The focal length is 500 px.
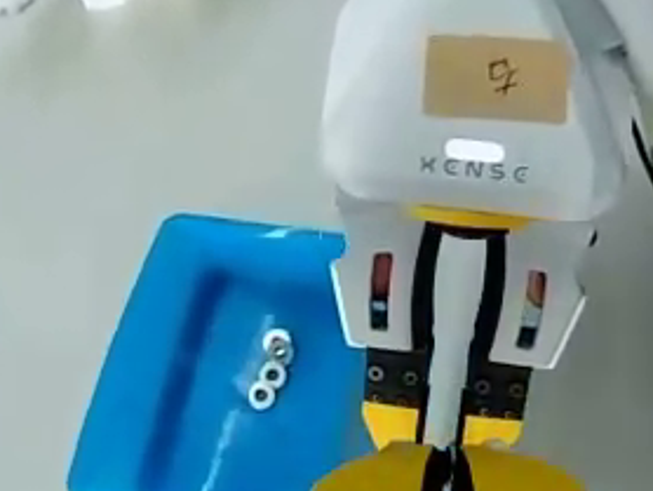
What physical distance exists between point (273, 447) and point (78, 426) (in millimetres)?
129

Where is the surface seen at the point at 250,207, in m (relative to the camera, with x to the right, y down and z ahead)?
(-0.053, -0.025, 0.337)

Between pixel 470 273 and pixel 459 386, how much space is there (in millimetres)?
71

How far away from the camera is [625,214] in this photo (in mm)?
285

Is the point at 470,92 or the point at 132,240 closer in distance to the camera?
the point at 470,92

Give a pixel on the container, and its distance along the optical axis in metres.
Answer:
(153, 433), 0.252 metres

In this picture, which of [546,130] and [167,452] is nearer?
[546,130]

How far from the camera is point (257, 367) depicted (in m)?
0.269

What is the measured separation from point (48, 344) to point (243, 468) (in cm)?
16.7

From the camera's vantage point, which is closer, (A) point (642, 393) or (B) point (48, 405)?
(A) point (642, 393)

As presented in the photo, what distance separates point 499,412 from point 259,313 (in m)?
0.163

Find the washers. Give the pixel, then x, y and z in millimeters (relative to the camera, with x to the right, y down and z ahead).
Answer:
(264, 370), at (-36, 67, 265)

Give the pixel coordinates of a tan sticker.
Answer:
[496, 81]

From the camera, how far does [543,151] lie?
77mm

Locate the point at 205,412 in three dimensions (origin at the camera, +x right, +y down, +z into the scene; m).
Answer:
(-0.070, 0.090, 0.259)

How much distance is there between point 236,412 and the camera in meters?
0.257

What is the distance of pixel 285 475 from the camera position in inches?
9.19

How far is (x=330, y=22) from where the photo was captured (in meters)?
0.459

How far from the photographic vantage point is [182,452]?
0.248 m

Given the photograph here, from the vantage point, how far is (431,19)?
0.082 m
